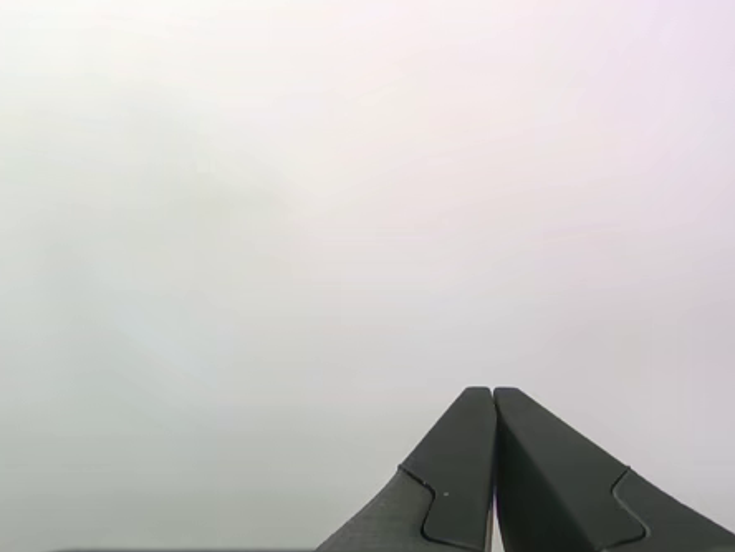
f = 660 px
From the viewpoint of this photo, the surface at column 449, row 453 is 3.0 inches away.
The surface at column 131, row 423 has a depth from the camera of 38.3 inches.
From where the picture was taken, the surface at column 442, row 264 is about 34.4 inches away.
